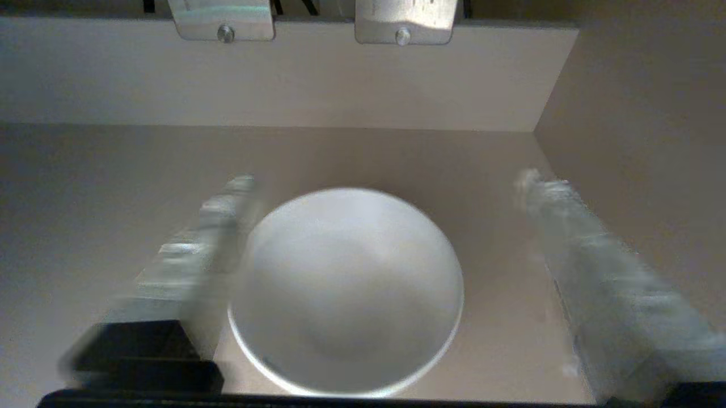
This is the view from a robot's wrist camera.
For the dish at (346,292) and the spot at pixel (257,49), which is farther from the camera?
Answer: The spot at pixel (257,49).
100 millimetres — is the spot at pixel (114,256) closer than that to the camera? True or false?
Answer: False.
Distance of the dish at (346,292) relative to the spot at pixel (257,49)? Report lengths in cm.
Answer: 22.5 centimetres.
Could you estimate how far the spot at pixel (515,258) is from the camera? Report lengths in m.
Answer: 0.260 metres.
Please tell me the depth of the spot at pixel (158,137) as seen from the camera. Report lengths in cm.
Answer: 35.5 centimetres.
